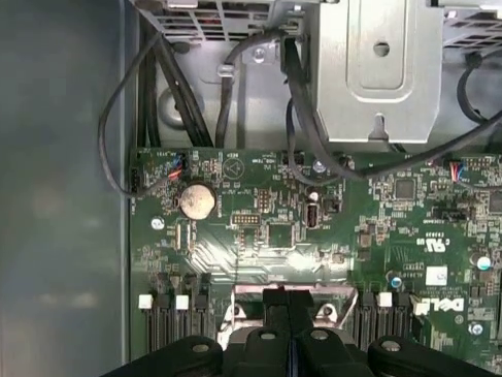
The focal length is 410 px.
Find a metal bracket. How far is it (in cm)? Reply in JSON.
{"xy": [377, 43], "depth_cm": 15.7}
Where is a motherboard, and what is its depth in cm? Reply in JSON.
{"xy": [471, 273], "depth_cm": 25.1}
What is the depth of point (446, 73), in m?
0.258
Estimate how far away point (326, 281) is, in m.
0.247
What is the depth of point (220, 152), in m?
0.240
